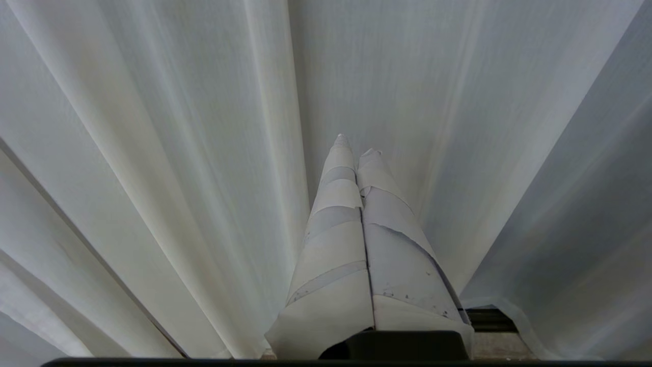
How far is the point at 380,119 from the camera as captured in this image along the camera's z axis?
38.3 cm

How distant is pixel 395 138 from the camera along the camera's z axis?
403mm

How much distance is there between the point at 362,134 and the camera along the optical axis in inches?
15.46

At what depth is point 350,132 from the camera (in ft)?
1.281

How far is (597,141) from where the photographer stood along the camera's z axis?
419mm

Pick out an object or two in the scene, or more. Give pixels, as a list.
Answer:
- fabric [153, 153]

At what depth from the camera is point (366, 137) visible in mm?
396

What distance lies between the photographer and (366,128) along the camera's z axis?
15.31 inches

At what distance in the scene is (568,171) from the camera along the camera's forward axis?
455 millimetres
